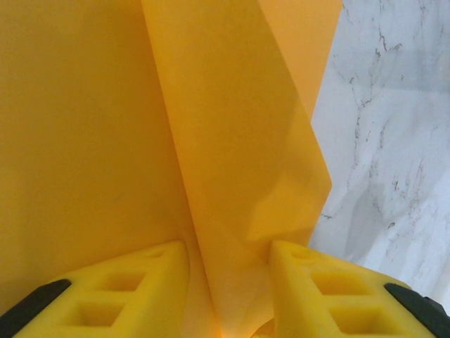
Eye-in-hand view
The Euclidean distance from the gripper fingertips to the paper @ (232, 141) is 0.041 m.
